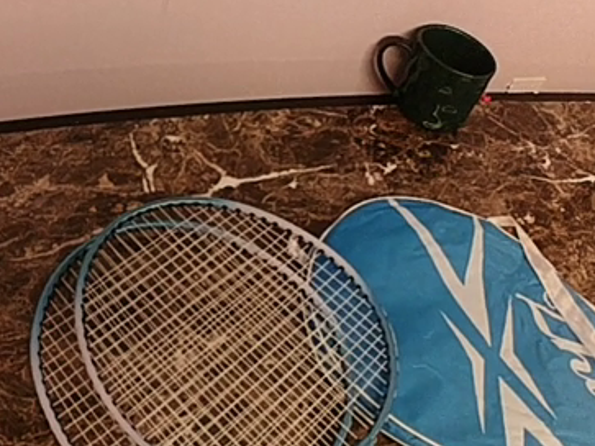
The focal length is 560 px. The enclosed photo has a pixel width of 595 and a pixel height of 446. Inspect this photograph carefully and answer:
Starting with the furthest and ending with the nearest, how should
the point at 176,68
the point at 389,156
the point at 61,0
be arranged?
the point at 389,156, the point at 176,68, the point at 61,0

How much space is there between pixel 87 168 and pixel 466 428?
14.46 inches

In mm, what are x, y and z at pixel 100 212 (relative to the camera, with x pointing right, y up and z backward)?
(-157, 8, -431)

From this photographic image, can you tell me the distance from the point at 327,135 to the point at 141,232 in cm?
21.7

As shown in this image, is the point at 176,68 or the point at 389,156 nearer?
the point at 176,68

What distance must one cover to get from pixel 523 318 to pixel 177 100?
1.244ft

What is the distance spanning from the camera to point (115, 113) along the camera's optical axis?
1.655 feet

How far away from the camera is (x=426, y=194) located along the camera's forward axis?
1.749 ft

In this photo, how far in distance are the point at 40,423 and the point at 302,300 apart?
20.4 centimetres

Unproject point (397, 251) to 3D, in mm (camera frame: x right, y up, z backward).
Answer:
(81, -23, -454)

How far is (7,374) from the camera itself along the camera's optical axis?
334mm

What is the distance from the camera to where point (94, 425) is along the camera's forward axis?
32.9 centimetres

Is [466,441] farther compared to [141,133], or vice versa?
[141,133]

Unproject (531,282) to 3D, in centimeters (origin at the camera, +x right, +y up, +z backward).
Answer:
(20.9, -5.3, -47.2)

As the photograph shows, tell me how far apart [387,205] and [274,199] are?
0.097 m

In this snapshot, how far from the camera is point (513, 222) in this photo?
1.774 feet

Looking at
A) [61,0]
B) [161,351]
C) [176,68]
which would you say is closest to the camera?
[161,351]

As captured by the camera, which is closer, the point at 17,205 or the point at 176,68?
the point at 17,205

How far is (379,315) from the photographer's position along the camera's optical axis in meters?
0.410

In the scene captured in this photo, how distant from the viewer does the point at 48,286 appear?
37.4cm

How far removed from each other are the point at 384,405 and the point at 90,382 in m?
0.198

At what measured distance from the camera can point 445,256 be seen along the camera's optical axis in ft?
1.517

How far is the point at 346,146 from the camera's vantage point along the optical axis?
1.788 ft
